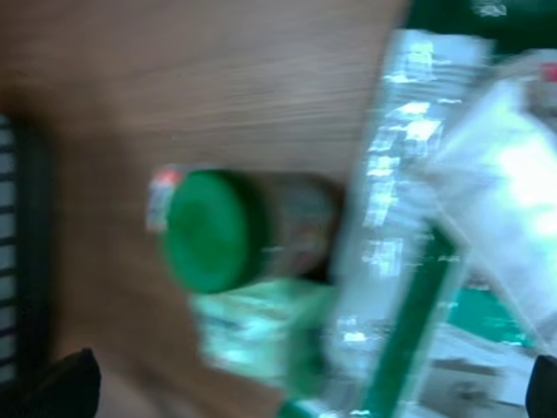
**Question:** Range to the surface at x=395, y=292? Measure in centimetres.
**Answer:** ~23.0 centimetres.

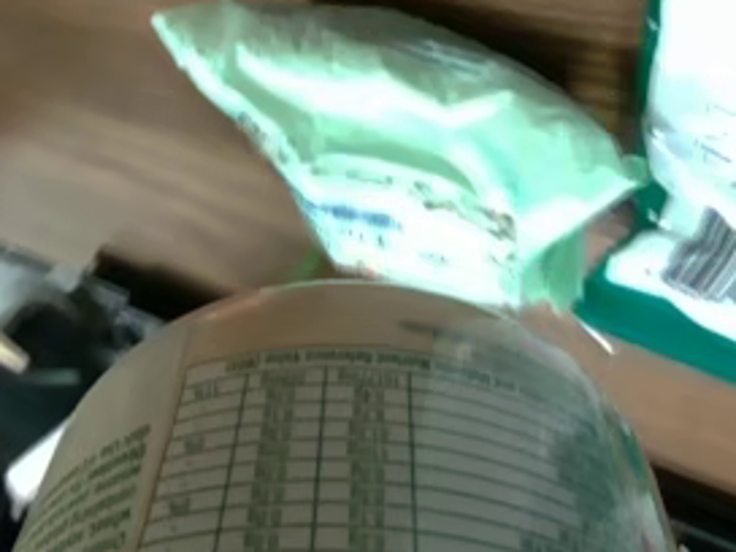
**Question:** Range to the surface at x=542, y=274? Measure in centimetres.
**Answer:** ~20.8 centimetres.

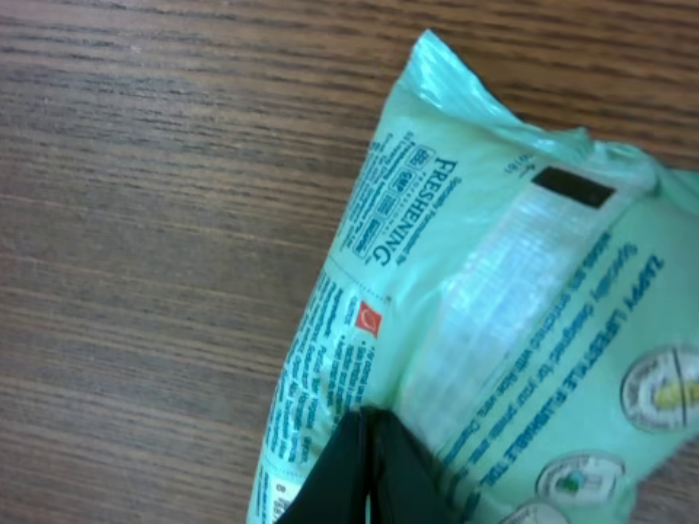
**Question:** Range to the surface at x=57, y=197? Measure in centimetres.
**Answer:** ~11.8 centimetres.

